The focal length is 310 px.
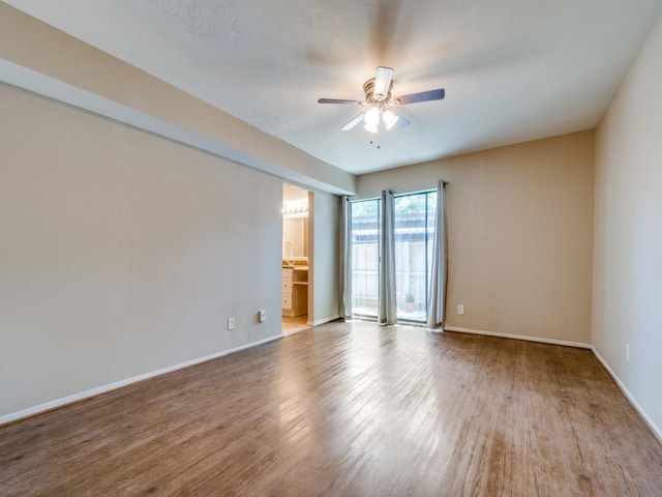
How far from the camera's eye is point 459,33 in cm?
205

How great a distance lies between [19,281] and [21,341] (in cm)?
42

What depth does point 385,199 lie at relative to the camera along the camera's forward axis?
518cm

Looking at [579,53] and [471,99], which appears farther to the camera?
[471,99]

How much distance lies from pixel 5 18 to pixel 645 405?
4.82 m

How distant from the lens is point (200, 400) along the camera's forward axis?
245cm

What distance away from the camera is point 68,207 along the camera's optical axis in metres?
2.38

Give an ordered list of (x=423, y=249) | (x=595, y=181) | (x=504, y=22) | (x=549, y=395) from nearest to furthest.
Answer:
(x=504, y=22) < (x=549, y=395) < (x=595, y=181) < (x=423, y=249)

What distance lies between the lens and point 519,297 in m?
4.14

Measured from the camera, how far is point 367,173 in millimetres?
5477

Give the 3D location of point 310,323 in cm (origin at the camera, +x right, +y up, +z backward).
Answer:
(-33, -125, -507)

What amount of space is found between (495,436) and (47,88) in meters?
3.83

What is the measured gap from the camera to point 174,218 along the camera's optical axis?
3.09 m

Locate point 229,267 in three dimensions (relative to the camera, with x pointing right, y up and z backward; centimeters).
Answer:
(-122, -23, -365)

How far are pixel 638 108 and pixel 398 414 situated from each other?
2.93 metres

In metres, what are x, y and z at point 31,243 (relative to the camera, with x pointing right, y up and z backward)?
(-2.16, 0.03, -2.20)

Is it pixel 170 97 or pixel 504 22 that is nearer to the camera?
pixel 504 22

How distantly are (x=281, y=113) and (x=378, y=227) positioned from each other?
2820 millimetres

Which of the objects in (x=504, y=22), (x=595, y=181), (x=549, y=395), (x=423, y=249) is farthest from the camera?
(x=423, y=249)

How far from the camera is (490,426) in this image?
6.77 ft

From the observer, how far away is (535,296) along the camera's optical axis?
403 cm

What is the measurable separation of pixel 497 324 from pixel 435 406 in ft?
8.18

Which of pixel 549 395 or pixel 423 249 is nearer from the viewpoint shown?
pixel 549 395
